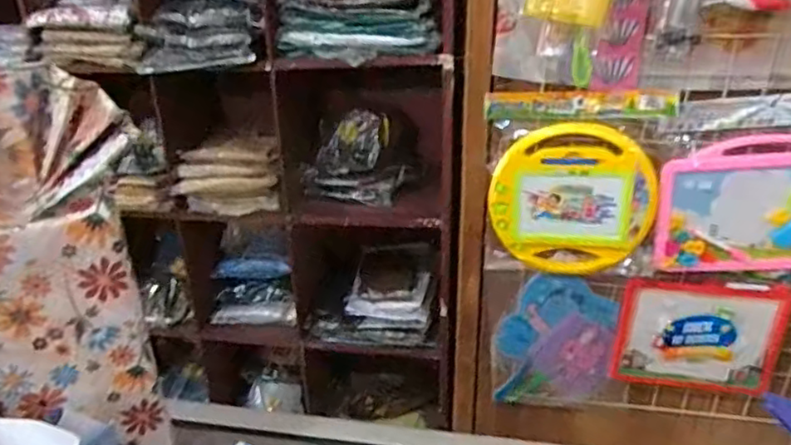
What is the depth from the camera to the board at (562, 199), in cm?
116.5
